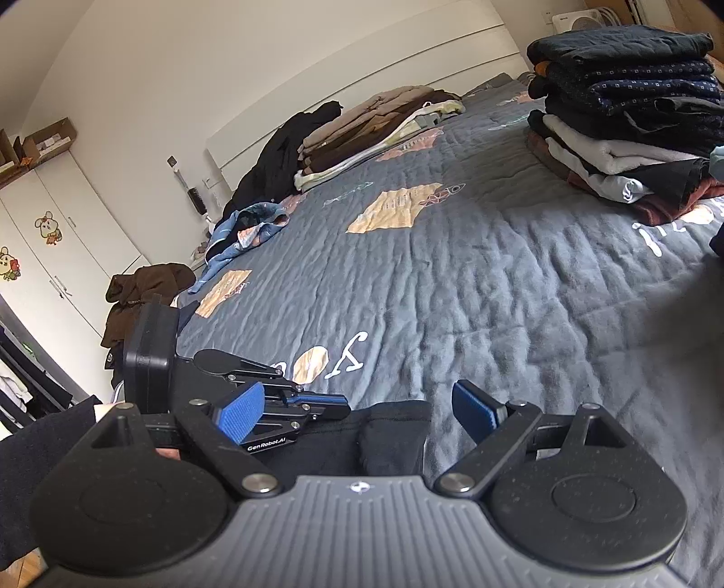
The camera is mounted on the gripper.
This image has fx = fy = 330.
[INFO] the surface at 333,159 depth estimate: 49.3 inches.
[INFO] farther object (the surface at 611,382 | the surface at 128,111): The surface at 128,111.
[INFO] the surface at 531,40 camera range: 43.4 inches.
